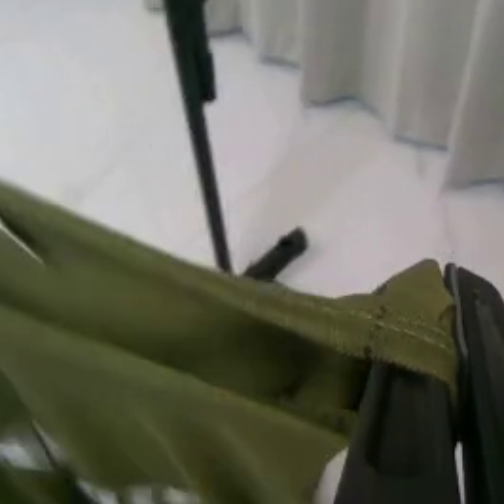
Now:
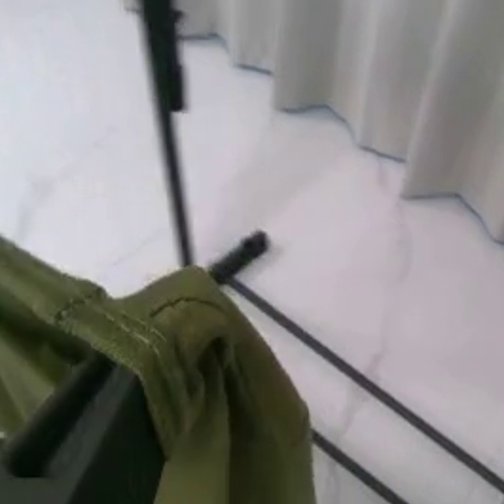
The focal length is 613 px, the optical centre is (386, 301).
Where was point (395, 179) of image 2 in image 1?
[435, 168]
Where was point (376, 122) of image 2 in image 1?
[410, 110]
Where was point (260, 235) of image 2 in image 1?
[298, 234]
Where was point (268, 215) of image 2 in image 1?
[307, 212]
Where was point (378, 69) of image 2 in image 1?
[413, 51]
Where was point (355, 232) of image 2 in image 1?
[396, 225]
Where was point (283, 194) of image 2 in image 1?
[319, 189]
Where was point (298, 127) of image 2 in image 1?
[328, 121]
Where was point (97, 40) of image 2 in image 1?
[121, 43]
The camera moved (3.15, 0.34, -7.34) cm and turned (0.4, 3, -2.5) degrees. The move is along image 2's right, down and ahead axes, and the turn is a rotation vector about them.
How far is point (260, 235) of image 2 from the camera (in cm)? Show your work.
Same point in image 1: (298, 234)
Lens distortion: small
Without the rotation = (298, 234) rotated by (-0.4, -3, 2.5) degrees = (268, 233)
Parallax in x = 268 - 260 = 8 px, too small to triangulate
Estimated depth ≈ 128.5 cm
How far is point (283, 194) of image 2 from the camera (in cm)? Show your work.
Same point in image 1: (319, 189)
Lens distortion: small
Without the rotation = (319, 189) rotated by (-0.4, -3, 2.5) degrees = (291, 189)
Parallax in x = 291 - 283 = 8 px, too small to triangulate
Estimated depth ≈ 141.6 cm
